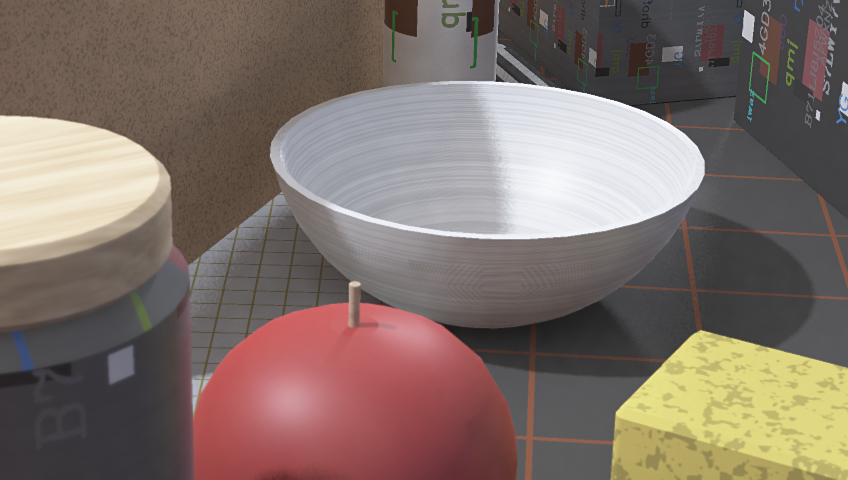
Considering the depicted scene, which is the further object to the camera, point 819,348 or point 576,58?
point 576,58

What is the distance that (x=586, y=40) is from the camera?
77.4cm

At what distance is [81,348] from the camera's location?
0.319 metres

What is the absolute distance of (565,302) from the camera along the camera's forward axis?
56.1 centimetres

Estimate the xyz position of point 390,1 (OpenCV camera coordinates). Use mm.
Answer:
(-12, -87, 695)

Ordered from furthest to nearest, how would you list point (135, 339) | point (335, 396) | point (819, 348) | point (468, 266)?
point (819, 348)
point (468, 266)
point (335, 396)
point (135, 339)

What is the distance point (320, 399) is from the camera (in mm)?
407

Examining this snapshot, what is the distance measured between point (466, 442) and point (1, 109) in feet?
0.552

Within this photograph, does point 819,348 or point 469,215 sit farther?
point 469,215

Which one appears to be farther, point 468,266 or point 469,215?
point 469,215

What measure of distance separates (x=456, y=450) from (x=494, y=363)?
158mm

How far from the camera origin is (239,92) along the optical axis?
2.080ft

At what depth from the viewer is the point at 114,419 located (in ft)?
1.075

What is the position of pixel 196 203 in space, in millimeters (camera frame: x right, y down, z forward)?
(-74, -12, 618)

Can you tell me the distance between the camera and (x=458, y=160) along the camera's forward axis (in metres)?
0.652

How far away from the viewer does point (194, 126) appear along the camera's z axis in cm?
60.7

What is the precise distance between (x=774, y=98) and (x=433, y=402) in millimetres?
355

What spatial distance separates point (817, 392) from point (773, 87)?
0.257 m

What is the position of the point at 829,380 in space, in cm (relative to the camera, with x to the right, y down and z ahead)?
(10.6, 3.7, 49.9)

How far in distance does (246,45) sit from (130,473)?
1.038 ft

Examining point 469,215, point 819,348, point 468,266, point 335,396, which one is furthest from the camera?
point 469,215

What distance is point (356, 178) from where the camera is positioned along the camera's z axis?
634 mm

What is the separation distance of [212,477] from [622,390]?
0.174 m
